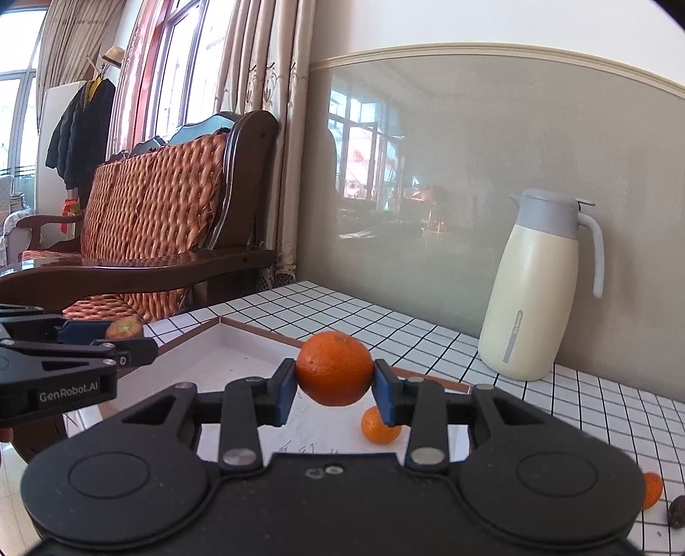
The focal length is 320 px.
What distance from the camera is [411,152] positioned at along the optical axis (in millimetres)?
596

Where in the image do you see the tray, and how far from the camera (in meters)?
(257, 331), 0.403 meters

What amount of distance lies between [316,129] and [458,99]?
0.358m

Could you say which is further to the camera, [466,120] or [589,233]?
[466,120]

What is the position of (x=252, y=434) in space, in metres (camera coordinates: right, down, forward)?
(-0.018, 0.032, 0.066)

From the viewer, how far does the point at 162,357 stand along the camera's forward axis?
32.5 cm

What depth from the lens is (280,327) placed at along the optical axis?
0.521 meters

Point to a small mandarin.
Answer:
[651, 489]

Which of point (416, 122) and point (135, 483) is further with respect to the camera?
point (416, 122)

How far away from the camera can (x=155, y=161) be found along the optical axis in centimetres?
92.9

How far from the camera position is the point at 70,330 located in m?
0.159

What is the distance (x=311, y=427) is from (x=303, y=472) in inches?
10.68

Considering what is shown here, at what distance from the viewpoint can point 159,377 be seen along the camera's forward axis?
320 millimetres

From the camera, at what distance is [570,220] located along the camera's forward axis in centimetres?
34.1

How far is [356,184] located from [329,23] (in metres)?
0.494

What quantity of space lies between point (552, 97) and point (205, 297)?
815 millimetres

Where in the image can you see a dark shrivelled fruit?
[677, 511]

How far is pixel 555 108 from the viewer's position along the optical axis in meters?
0.398

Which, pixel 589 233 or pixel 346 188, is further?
pixel 346 188

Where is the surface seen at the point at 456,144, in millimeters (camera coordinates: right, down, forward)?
(233, -279, 535)
